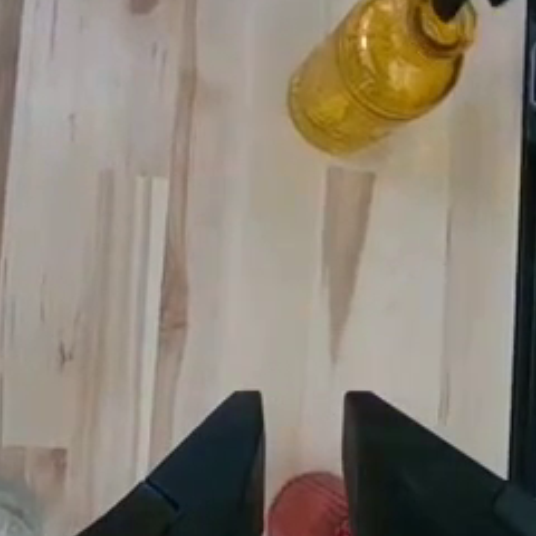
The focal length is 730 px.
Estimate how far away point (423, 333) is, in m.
0.45
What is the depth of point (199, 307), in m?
0.42
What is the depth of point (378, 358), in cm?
44.2
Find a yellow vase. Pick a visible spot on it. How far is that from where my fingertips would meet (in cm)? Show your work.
Where the fingertips would meet: at (312, 425), depth ≈ 11.0 cm
Yellow vase: at (376, 72), depth ≈ 34.4 cm
Ahead = object depth - fingertip depth = 34.4 - 11.0 = 23.4 cm
Right of the fingertips ≈ 5.2 cm
Down from the fingertips ≈ -12.7 cm
Distance = √(ahead² + right² + down²) = √(23.4² + 5.2² + (-12.7)²) = 27.1 cm
